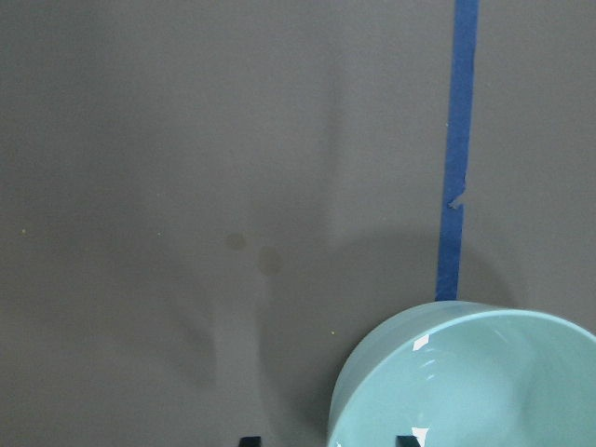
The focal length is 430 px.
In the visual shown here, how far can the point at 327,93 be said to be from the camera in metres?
0.172

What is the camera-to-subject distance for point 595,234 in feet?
0.628

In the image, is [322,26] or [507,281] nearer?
[322,26]

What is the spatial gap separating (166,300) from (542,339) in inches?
5.98

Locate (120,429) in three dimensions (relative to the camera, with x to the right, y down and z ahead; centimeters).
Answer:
(-7.6, 8.8, 18.5)

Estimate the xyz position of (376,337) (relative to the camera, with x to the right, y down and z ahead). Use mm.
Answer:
(32, 46, 177)

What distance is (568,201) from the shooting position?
0.617ft

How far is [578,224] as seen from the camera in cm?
19.0

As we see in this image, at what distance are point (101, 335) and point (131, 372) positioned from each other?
2.0 centimetres

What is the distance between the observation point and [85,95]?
0.164 m

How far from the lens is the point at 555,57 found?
178 millimetres

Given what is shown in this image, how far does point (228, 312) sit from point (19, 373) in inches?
3.52

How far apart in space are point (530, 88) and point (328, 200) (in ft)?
0.315

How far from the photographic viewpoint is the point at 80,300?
0.175 meters

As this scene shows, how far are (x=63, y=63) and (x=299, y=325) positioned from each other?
0.138 m

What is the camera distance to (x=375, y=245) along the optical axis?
183 mm

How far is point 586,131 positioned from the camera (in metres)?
0.184

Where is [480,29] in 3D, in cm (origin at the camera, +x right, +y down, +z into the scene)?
(7.3, -7.9, 17.4)

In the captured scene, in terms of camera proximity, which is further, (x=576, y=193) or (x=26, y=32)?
(x=576, y=193)
